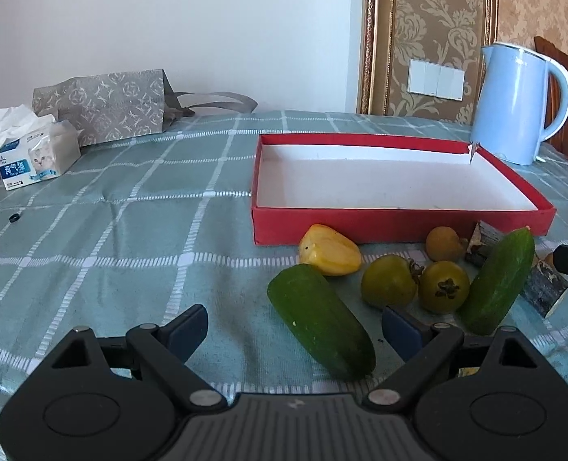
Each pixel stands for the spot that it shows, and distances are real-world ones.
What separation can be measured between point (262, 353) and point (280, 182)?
206 mm

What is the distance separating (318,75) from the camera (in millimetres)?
735

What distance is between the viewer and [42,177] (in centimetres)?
36.2

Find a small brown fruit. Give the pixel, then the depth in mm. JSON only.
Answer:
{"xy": [444, 243], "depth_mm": 210}

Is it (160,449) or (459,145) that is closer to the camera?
(160,449)

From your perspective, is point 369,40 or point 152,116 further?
point 369,40

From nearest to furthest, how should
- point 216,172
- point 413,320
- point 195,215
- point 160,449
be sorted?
point 160,449, point 413,320, point 195,215, point 216,172

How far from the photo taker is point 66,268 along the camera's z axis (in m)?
0.21

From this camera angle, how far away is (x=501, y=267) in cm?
14.9

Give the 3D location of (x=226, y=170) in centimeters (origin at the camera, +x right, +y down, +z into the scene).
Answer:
(-7.0, -7.3, 36.2)

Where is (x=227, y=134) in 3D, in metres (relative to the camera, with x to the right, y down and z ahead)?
(-0.094, -0.158, 0.481)

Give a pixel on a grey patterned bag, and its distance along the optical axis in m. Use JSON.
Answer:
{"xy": [104, 103], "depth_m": 0.445}

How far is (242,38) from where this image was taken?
66.7cm

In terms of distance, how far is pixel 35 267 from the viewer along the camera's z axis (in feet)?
0.68

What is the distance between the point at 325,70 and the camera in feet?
2.39

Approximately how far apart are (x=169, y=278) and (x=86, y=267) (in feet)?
0.27

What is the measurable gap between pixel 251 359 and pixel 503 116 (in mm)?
587

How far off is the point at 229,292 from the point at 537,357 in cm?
17.6

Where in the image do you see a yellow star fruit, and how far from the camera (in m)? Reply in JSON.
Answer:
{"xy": [332, 250], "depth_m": 0.194}

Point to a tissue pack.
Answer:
(30, 156)

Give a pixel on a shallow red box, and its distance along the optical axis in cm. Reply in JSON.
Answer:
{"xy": [401, 221], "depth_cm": 22.2}

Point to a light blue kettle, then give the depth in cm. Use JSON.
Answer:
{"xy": [515, 103], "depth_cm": 41.0}

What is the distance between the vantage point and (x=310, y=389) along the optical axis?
13.8cm
